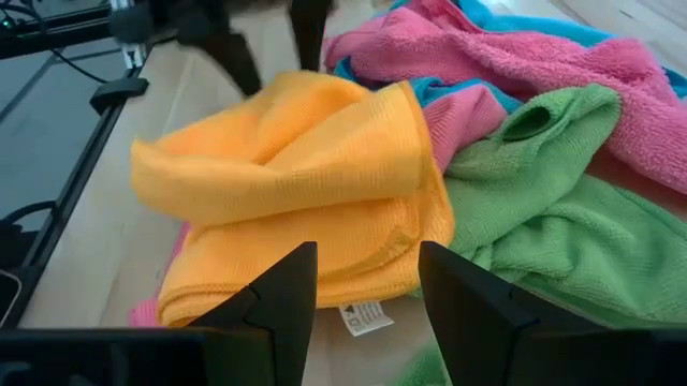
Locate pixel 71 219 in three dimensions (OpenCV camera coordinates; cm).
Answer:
(-21.2, 1.9, 27.1)

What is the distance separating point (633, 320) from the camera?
0.503 feet

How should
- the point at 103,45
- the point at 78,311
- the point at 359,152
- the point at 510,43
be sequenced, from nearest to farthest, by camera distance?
the point at 359,152
the point at 78,311
the point at 510,43
the point at 103,45

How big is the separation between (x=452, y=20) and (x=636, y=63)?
15.1cm

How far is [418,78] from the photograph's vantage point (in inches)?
10.11

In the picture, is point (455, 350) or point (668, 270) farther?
point (668, 270)

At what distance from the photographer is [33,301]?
0.227m

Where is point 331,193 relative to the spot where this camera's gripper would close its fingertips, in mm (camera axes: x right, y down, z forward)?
(-15, -19, 38)

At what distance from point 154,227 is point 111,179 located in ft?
0.266

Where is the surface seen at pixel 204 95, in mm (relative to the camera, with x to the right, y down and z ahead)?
(-140, -102, 356)

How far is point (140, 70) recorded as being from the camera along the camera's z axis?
414 mm

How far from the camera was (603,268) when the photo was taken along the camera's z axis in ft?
0.525

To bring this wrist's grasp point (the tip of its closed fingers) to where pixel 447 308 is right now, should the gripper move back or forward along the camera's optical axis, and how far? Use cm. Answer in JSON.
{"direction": "back", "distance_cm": 2.3}

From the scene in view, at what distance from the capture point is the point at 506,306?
0.214ft

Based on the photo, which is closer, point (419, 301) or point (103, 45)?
point (419, 301)

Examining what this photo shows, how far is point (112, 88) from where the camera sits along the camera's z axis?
376mm

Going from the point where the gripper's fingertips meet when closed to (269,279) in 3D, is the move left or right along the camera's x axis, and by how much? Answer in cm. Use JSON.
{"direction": "left", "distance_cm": 2.6}

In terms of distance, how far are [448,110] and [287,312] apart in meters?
0.147

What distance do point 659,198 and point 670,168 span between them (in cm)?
2.6

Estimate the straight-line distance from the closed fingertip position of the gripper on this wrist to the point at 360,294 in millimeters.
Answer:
59

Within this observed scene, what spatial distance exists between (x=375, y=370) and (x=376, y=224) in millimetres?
76

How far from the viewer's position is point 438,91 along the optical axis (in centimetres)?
23.4

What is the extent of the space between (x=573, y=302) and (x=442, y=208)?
82 mm

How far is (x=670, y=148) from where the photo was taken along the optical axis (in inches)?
7.06

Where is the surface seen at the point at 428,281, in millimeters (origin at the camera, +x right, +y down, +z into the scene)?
(25, 24, 98)

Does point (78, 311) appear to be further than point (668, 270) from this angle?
Yes

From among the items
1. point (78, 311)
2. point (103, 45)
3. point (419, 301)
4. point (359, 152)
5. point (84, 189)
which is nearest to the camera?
point (359, 152)
